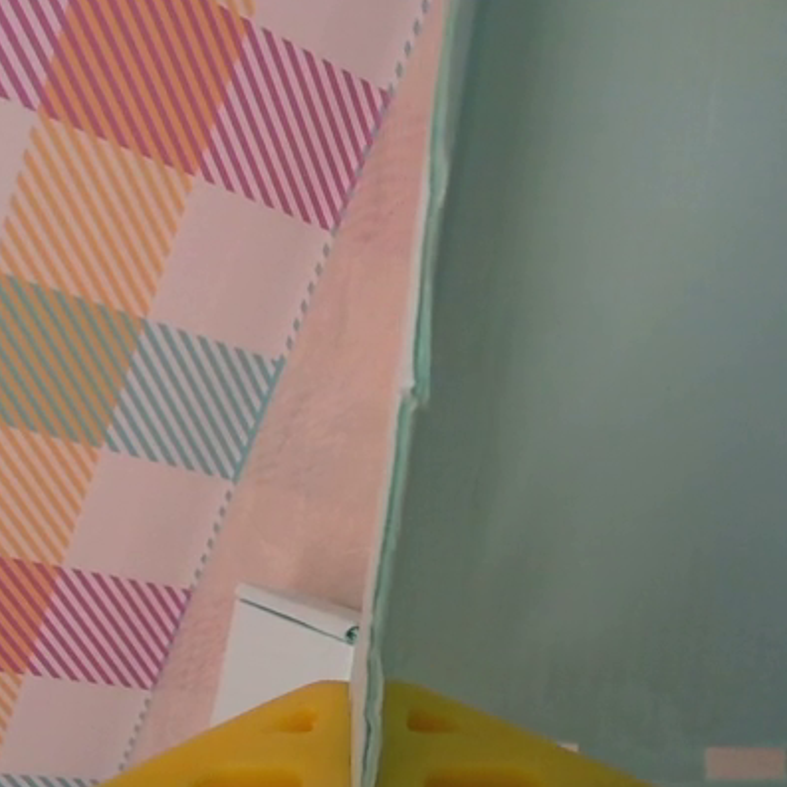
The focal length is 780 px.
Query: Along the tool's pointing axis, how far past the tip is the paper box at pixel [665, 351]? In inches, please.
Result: 2 inches
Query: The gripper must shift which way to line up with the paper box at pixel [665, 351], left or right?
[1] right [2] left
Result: 1
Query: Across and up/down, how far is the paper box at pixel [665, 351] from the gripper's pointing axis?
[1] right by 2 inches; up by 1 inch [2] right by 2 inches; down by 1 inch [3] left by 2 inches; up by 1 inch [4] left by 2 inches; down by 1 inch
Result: 1
